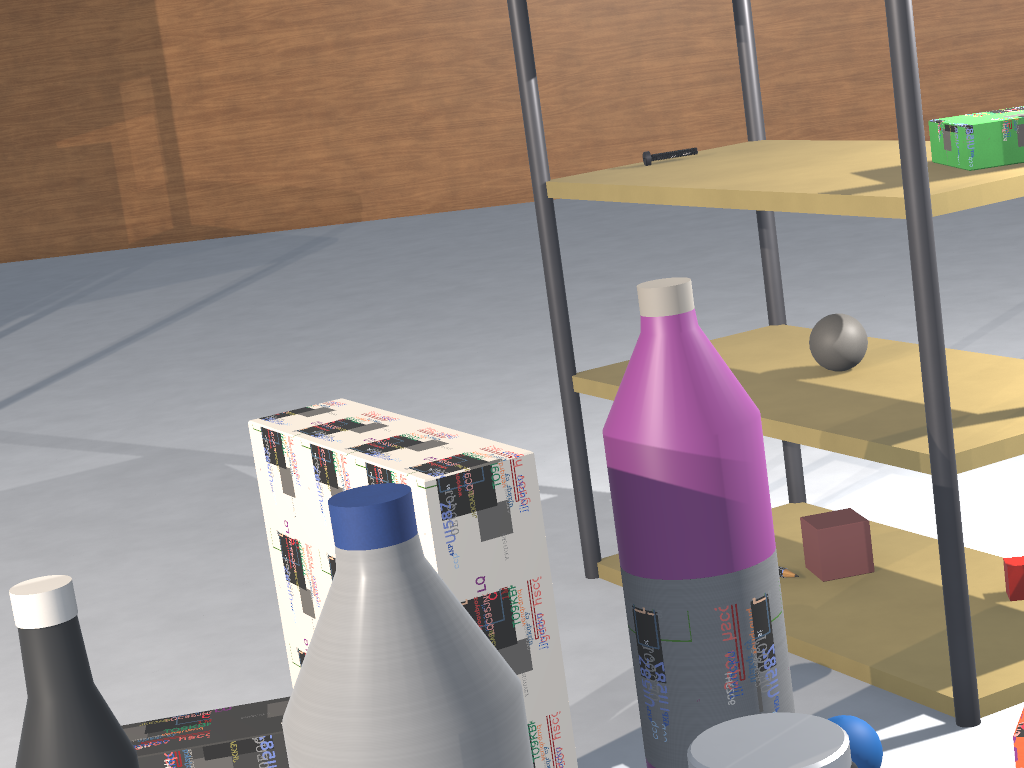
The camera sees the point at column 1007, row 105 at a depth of 4.19 m.
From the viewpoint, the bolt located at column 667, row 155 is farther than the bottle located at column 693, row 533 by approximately 0.49 m.
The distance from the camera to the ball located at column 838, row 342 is 1.42 m.
